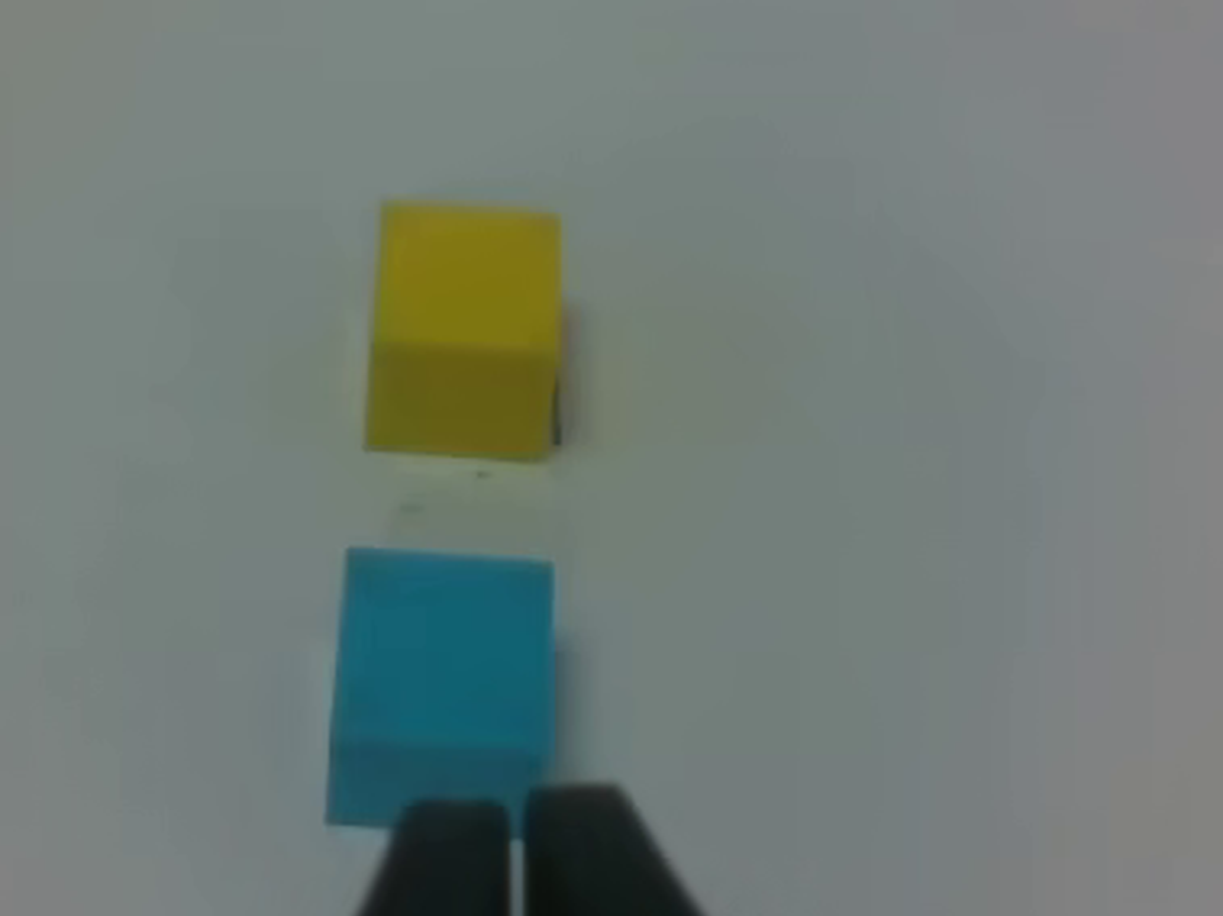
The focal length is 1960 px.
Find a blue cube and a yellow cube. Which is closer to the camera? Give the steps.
Blue cube: pixel (443, 691), depth ~ 35.5 cm
Yellow cube: pixel (466, 359), depth ~ 40.6 cm
Comparison: 35.5 < 40.6
Closer: blue cube
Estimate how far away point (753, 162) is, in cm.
49.8
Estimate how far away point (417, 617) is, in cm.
36.3
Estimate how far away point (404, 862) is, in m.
0.105
